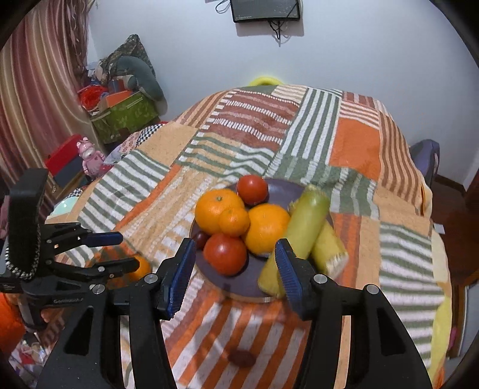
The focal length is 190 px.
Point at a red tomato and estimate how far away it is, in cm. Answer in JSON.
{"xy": [251, 188], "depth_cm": 26.2}
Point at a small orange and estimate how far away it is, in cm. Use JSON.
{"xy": [233, 220], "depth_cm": 19.6}
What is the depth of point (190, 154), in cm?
38.5
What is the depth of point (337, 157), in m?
0.317
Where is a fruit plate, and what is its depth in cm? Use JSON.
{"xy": [242, 287], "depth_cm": 19.2}
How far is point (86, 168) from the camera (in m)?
0.730
